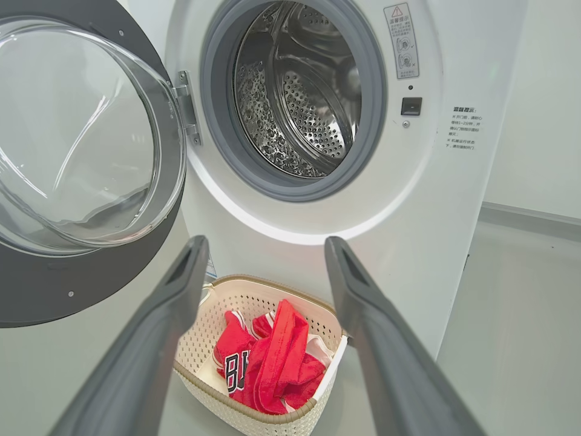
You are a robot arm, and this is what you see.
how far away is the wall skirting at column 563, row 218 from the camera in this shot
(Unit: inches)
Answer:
35.1 in
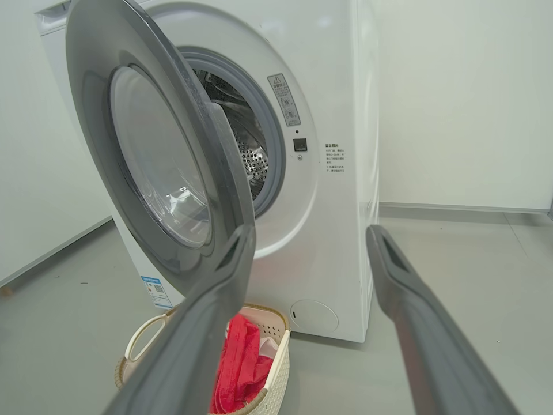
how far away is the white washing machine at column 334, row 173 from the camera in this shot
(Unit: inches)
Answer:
17.5 in
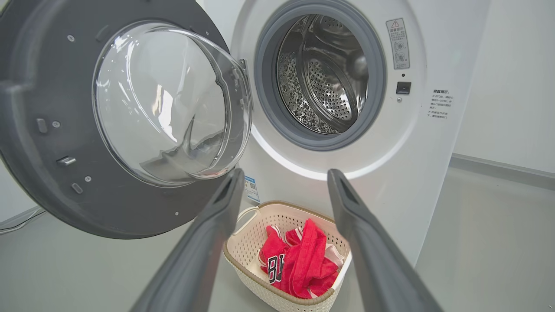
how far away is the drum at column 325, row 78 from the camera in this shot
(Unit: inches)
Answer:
32.9 in
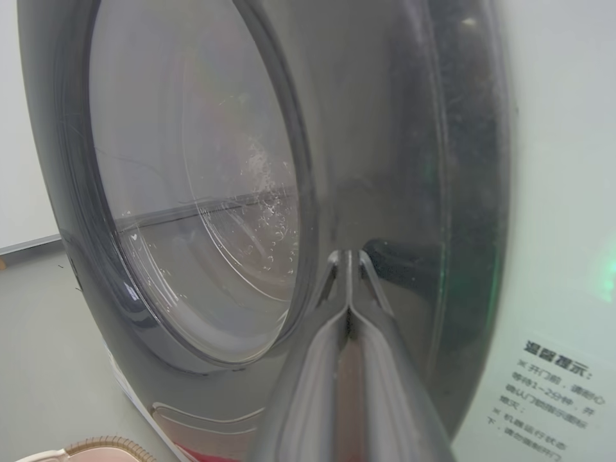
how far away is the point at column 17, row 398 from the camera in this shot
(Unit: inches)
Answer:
21.3 in
